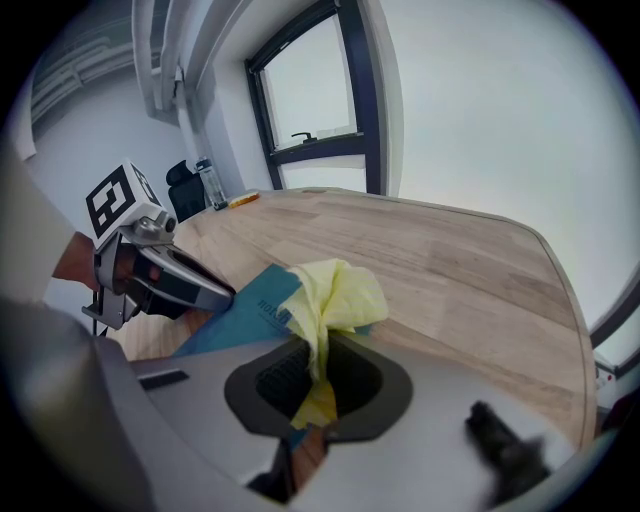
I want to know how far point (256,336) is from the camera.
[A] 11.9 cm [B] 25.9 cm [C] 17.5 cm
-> [A] 11.9 cm
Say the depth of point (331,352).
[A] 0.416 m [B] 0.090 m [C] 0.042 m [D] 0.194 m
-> [B] 0.090 m
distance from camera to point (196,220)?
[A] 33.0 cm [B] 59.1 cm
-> [B] 59.1 cm
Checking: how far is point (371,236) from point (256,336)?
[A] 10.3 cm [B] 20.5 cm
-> [B] 20.5 cm
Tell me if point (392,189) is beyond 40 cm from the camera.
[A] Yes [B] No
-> [A] Yes
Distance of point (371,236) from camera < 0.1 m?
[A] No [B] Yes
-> [A] No
